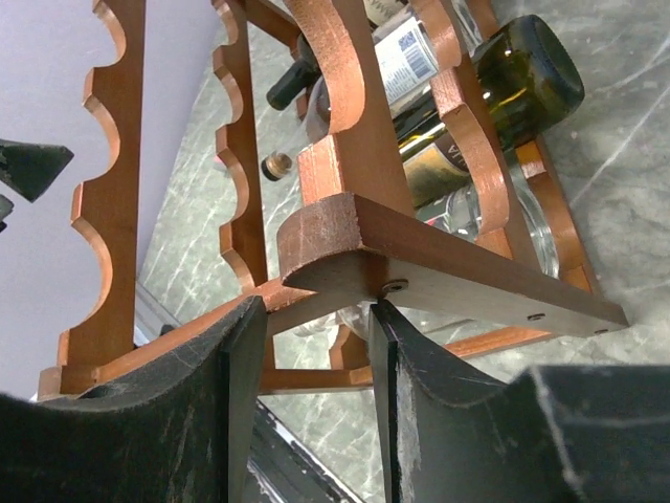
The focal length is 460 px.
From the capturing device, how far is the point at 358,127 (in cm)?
14.3

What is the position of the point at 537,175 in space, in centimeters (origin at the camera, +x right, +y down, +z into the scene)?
(14.2, -5.3, 31.7)

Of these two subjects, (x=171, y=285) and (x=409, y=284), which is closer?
(x=409, y=284)

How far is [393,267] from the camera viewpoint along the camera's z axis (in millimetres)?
122

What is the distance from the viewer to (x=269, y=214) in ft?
1.920

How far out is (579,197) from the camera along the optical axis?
0.325 meters

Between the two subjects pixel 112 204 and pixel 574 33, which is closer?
pixel 112 204

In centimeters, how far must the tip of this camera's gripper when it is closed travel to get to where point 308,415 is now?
35.8

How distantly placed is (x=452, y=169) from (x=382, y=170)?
0.624ft

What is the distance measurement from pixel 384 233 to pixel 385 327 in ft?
0.077

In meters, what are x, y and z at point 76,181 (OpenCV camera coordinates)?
(-0.428, -0.115, 0.748)

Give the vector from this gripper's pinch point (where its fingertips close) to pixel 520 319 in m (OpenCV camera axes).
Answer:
(0.089, 0.012, 0.054)

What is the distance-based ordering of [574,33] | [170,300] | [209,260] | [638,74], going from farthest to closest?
1. [170,300]
2. [209,260]
3. [574,33]
4. [638,74]

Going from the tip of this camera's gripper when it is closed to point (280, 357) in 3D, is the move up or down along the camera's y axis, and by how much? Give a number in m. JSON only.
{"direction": "down", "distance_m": 0.104}

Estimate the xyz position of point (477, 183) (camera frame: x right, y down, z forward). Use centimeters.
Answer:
(7.4, -3.5, 23.6)

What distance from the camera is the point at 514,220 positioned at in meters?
0.221

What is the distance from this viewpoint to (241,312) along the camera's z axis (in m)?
0.124

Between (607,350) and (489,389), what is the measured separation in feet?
0.904

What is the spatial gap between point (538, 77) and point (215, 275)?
49.9cm

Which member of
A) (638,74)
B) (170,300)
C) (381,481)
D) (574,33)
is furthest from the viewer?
(170,300)

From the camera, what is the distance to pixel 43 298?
763 mm

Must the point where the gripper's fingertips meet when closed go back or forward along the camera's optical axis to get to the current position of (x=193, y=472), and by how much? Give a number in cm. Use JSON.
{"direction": "back", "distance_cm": 7.6}

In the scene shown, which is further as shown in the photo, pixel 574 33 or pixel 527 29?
pixel 574 33

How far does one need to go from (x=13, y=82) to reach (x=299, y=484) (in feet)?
2.237

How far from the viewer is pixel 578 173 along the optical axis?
32.9 cm

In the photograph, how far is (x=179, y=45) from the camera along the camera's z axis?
79.0 cm

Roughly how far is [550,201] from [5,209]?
15.38 inches
